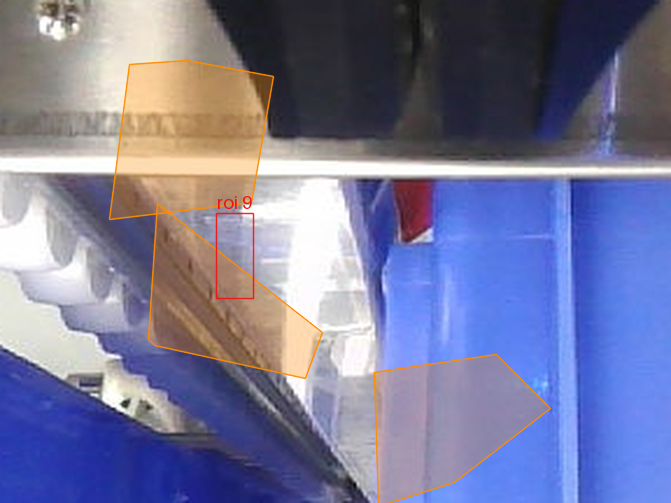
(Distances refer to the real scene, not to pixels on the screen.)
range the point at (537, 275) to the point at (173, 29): 8.3 cm.
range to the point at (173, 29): 22.7 cm.
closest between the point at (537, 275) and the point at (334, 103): The point at (334, 103).
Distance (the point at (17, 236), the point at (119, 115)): 15.5 cm.
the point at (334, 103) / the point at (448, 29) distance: 1.5 cm.
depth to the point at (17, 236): 36.5 cm.
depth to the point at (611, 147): 21.1 cm.
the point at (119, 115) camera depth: 22.2 cm.
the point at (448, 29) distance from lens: 9.5 cm.
